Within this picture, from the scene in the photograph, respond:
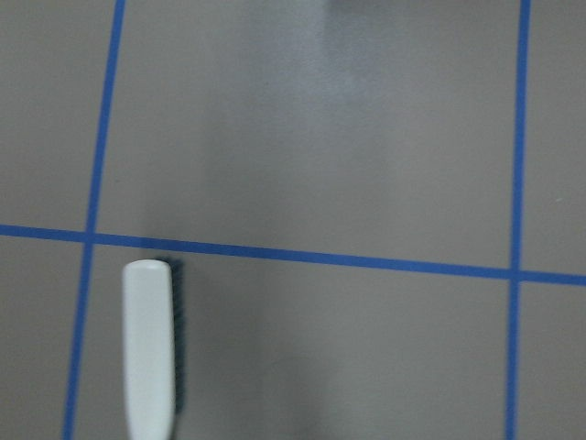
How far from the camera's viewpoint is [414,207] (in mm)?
390

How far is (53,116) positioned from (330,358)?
345mm

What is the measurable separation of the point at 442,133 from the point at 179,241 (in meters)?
0.26

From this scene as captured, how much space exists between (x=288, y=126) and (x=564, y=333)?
313 millimetres

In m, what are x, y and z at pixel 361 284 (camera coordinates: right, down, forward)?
(0.061, 0.060, 0.387)

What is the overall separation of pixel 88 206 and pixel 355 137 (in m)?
0.26

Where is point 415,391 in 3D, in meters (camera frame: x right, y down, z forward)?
(0.109, 0.156, 0.380)

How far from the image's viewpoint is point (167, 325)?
361mm

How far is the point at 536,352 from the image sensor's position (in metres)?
0.38

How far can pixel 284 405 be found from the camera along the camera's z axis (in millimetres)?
383

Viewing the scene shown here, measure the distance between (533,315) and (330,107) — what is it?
0.27 meters

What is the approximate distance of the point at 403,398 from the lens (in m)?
0.38

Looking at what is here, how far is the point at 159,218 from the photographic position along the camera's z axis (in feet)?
1.30

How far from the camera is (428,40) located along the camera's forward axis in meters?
0.40

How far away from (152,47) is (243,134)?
122mm

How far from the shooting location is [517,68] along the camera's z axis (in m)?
0.40

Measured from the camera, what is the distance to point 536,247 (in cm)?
38.5

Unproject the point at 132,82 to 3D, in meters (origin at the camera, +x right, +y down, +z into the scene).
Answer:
(-0.154, -0.130, 0.403)
